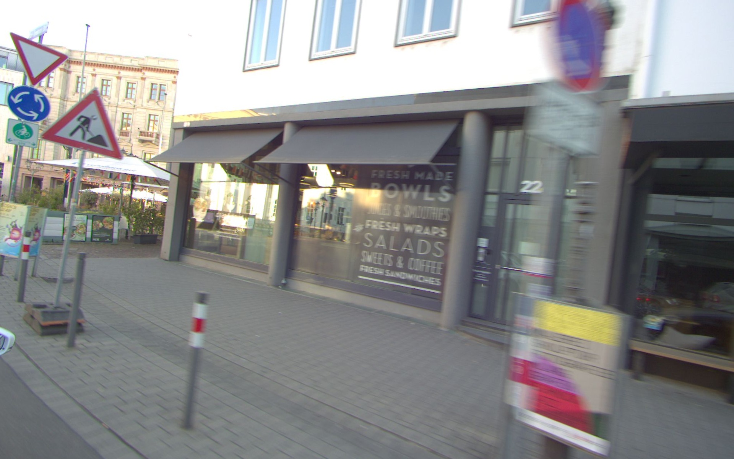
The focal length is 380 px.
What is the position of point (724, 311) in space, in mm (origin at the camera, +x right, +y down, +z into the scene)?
(8940, 1738, 9486)

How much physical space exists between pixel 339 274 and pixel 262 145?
3507 millimetres

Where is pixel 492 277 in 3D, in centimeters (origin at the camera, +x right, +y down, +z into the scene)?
(228, 66, 694)

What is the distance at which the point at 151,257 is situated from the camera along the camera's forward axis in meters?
11.5

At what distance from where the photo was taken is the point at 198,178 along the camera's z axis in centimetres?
1181

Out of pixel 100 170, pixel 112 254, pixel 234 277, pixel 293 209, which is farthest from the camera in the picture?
pixel 100 170

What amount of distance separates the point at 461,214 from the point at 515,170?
5384mm

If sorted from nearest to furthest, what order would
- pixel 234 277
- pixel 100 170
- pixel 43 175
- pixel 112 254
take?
pixel 234 277 → pixel 112 254 → pixel 100 170 → pixel 43 175

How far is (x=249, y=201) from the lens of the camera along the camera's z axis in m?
56.7

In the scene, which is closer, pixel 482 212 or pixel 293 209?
pixel 482 212

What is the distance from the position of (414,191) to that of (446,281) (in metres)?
1.87

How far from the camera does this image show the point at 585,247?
2.58 meters

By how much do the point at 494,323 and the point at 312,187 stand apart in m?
6.32

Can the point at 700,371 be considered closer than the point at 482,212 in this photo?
Yes

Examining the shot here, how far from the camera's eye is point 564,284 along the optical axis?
21.0 feet

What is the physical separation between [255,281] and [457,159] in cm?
574

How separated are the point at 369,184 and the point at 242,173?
17.9ft

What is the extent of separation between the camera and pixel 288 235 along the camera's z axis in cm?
917

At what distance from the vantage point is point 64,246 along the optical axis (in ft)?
38.6

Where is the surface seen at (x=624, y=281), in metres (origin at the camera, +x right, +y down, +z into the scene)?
(3.68, 0.58, 5.43)

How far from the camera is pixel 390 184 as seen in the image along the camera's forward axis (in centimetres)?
797

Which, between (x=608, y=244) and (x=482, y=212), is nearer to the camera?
(x=608, y=244)

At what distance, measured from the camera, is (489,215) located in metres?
7.09
